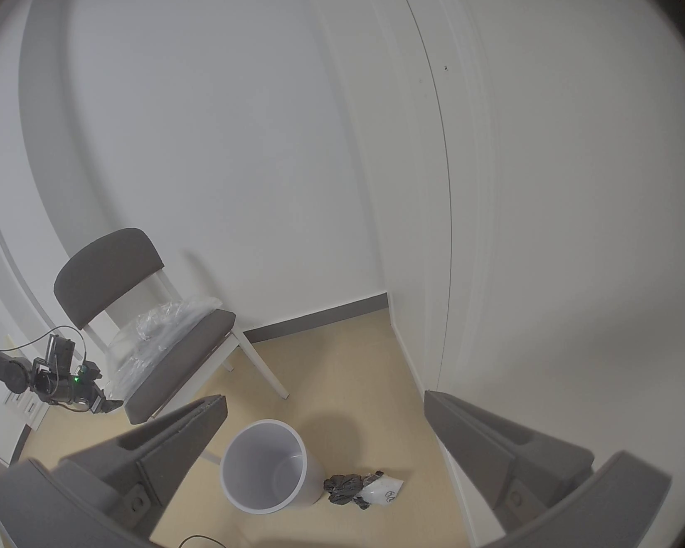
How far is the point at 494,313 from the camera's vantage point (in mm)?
188

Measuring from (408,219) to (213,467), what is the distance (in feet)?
3.23

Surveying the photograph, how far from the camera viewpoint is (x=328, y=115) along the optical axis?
0.64m

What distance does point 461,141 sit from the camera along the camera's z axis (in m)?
0.16

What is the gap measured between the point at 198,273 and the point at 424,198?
931mm

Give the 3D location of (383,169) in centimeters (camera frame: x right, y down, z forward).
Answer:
(8.1, -20.1, 39.1)

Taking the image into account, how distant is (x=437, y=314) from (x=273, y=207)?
2.197 ft

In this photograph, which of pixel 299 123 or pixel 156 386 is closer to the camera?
pixel 156 386

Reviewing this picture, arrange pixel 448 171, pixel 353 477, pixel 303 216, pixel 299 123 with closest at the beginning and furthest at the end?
1. pixel 448 171
2. pixel 353 477
3. pixel 299 123
4. pixel 303 216

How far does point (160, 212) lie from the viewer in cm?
67.4

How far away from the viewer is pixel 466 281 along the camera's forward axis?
0.751 ft

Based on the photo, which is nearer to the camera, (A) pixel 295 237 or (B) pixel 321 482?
(B) pixel 321 482

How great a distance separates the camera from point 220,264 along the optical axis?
82.6cm

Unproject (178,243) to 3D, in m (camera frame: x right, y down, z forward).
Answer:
(-0.687, -0.139, 0.749)

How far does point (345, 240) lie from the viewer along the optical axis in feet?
2.84

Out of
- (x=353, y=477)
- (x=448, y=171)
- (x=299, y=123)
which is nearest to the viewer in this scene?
(x=448, y=171)

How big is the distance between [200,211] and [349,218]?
1.910 ft

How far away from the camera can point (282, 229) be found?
0.81m

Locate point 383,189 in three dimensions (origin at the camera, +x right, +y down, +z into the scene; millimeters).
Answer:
(89, -180, 442)

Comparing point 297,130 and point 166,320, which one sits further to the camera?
point 297,130

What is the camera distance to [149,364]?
0.39m

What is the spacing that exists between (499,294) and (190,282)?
107.2 centimetres

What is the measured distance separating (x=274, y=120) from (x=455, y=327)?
30.72 inches
